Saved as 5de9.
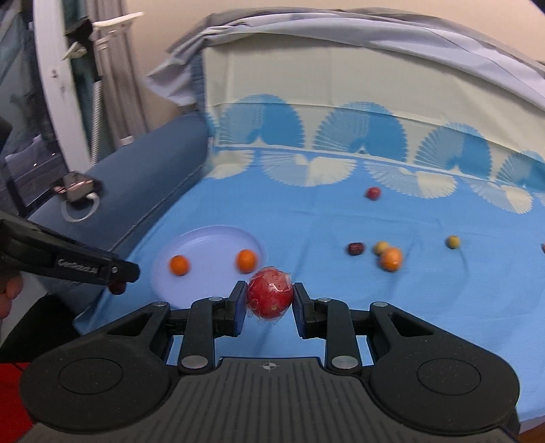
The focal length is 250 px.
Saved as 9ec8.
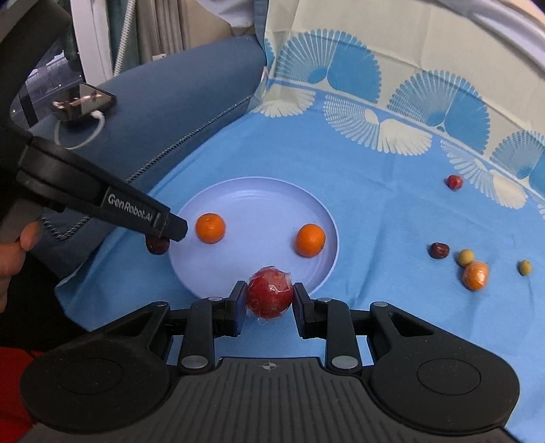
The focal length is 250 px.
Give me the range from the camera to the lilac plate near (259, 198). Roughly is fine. 350 mm
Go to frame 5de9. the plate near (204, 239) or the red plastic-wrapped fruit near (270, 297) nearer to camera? the red plastic-wrapped fruit
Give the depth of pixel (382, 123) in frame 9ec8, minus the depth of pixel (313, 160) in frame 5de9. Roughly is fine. -184 mm
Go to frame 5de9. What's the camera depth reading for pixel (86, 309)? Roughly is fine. 341 mm
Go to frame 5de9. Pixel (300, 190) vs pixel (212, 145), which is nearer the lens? pixel (300, 190)
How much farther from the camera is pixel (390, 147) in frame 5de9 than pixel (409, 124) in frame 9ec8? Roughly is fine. 131 mm
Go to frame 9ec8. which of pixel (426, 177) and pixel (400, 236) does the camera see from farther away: pixel (426, 177)
